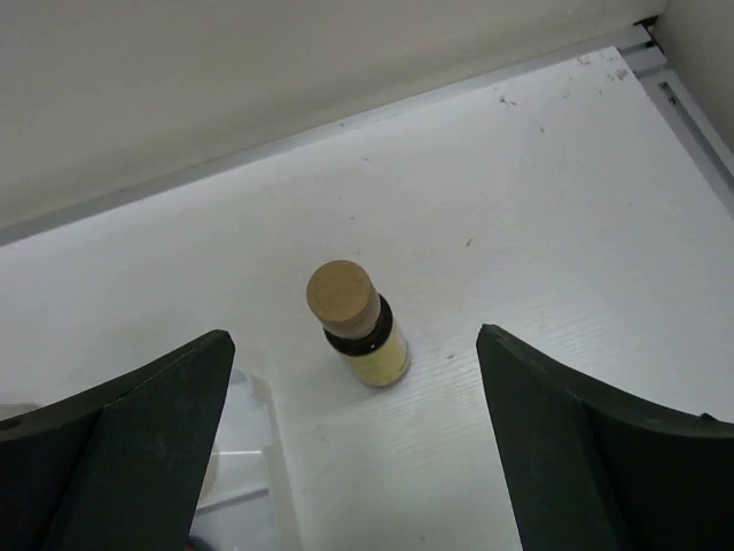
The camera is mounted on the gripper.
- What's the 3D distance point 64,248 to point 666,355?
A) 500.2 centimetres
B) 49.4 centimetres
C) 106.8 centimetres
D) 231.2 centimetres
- B) 49.4 centimetres
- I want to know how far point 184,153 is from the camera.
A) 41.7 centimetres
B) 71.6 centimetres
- A) 41.7 centimetres
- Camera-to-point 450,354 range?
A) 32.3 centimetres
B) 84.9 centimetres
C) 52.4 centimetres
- A) 32.3 centimetres
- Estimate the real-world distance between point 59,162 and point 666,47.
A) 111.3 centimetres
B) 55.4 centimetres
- B) 55.4 centimetres
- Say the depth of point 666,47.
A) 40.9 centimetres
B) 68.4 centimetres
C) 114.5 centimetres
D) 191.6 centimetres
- A) 40.9 centimetres
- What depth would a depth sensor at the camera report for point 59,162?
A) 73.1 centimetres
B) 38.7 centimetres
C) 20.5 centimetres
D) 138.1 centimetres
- B) 38.7 centimetres
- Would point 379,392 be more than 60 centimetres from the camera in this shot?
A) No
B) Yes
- A) No
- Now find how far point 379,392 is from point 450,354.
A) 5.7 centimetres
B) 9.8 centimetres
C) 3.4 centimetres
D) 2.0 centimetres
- A) 5.7 centimetres
